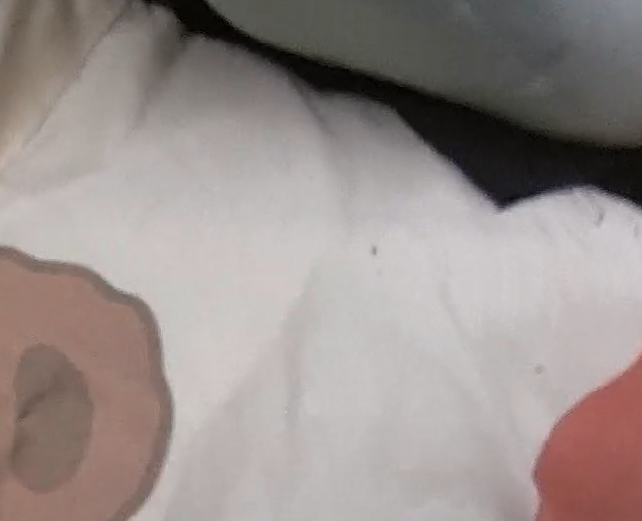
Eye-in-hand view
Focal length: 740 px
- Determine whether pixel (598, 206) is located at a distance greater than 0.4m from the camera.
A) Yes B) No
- B
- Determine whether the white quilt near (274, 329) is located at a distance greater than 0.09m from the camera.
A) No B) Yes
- B
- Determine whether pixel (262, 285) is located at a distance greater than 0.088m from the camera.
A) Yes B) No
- A
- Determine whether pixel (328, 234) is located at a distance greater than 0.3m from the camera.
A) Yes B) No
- B
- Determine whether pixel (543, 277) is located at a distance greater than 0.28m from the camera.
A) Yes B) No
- B
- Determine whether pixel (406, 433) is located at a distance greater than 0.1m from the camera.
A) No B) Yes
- B
